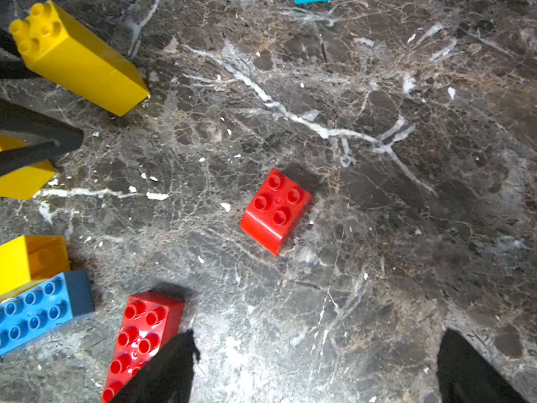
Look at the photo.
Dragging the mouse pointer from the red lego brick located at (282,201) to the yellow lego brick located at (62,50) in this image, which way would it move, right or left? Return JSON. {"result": "left"}
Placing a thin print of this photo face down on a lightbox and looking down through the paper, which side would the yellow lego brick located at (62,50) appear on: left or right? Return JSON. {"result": "right"}
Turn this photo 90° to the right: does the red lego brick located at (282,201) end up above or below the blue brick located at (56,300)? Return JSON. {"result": "below"}
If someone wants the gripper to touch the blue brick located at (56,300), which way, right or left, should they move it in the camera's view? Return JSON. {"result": "left"}
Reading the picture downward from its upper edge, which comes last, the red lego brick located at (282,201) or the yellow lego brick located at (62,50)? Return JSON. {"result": "the red lego brick"}
